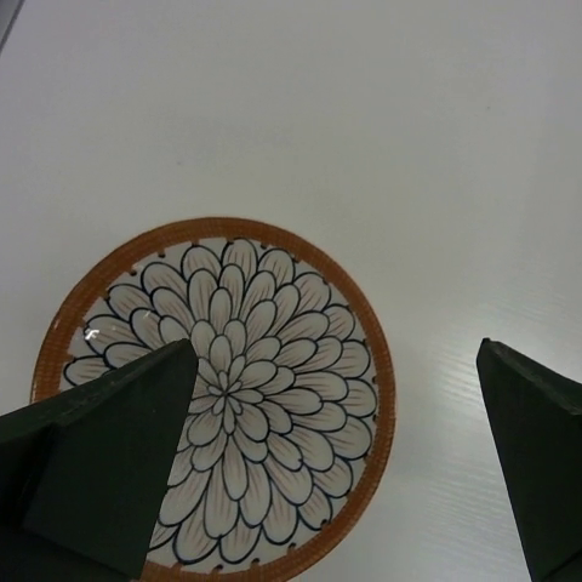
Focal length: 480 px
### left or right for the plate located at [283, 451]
For the plate, it's left.

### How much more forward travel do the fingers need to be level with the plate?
Around 2.4 cm to go.

